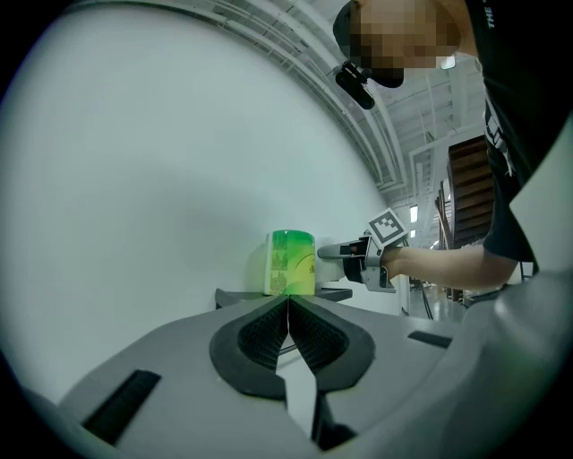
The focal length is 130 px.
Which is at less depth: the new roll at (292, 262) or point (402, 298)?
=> new roll at (292, 262)
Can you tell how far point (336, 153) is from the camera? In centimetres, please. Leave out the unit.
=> 78.7
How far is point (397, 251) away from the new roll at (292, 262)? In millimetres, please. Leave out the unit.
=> 206
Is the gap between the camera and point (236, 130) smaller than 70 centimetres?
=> Yes.
